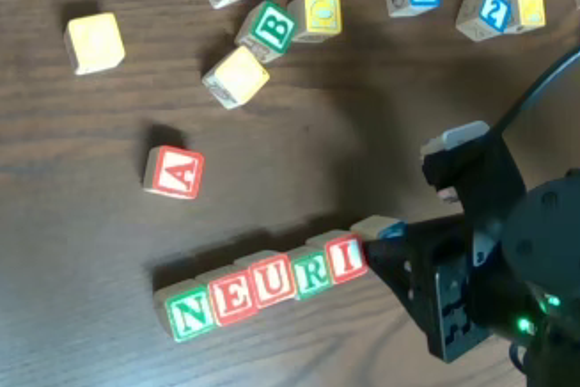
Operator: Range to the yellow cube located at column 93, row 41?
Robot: approx. 0.364 m
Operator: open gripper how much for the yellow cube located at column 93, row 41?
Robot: approx. 0.032 m
